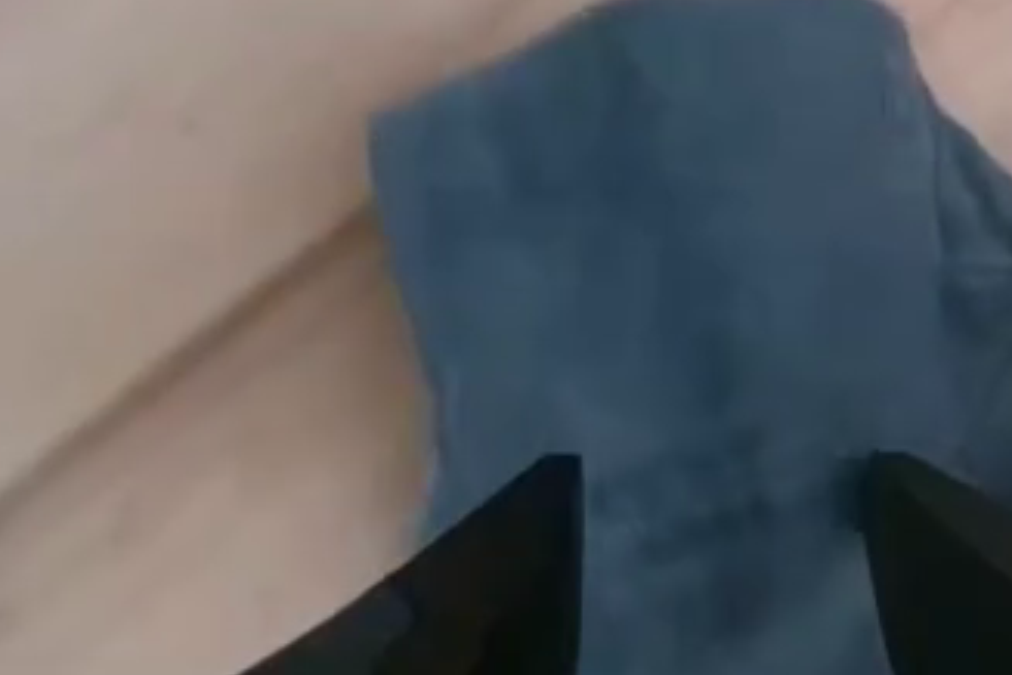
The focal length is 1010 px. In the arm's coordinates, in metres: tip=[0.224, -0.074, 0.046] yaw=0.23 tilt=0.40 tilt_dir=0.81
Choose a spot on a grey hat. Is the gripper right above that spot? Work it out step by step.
Grey hat: pixel (722, 323)
Spot straight below the gripper: (641, 444)
Gap right in the image ~ 0.011 m
Gap up in the image ~ 0.017 m
Image right, in the arm's axes = (cos(yaw), sin(yaw)) = (cos(0.23), sin(0.23)) = (0.974, 0.228)
Image up, in the arm's axes = (-sin(yaw), cos(yaw)) = (-0.228, 0.974)
Move = gap right * image right + gap up * image up = 0.011 * (0.974, 0.228) + 0.017 * (-0.228, 0.974) = (0.007, 0.019) m
Target = tip + move = (0.224, -0.074) + (0.007, 0.019) = (0.231, -0.055) m
Length of the move = sqrt(0.007**2 + 0.019**2) = 0.02025 m
Lined up (within 0.02 m)? 0.02025 >= 0.02, so no
